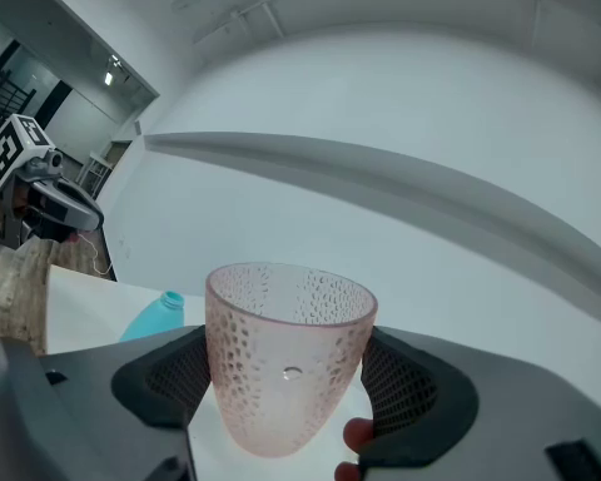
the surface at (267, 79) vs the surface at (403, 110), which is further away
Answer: The surface at (267, 79)
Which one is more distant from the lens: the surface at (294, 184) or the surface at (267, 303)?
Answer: The surface at (294, 184)
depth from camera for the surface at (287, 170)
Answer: 92.3 cm
